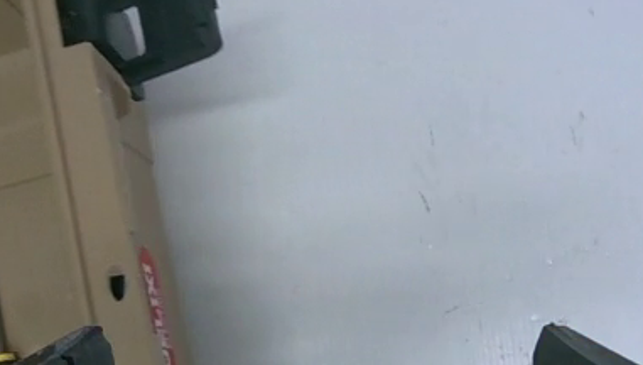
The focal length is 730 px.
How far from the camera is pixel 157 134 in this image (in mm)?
480

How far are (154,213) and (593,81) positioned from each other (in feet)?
0.926

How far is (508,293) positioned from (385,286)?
0.074 meters

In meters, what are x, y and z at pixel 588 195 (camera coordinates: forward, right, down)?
(0.443, 0.162, 0.008)

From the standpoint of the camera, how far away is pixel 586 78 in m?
0.460

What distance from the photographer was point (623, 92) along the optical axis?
1.495 feet

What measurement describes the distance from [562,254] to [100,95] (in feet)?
0.921

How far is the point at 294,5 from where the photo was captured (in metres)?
0.491

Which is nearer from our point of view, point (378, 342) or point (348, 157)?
point (378, 342)

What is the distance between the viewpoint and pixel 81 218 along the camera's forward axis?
0.293 m

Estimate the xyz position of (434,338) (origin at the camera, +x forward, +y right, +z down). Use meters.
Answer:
(0.432, 0.068, 0.094)

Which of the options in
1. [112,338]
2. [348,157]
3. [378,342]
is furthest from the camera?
[348,157]

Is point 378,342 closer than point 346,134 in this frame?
Yes

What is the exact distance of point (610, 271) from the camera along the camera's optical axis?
431 mm

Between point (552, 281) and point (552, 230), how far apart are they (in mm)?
31

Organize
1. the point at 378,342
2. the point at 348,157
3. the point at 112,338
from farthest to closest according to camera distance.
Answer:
the point at 348,157, the point at 378,342, the point at 112,338

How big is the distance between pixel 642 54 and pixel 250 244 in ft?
0.888

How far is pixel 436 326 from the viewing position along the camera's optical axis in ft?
1.423

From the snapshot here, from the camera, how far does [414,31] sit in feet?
1.569

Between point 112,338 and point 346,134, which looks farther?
point 346,134

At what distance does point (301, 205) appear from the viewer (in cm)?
46.0

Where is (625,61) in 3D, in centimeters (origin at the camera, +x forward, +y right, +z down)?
(46.0, 18.9, -7.4)

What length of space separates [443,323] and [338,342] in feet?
0.211
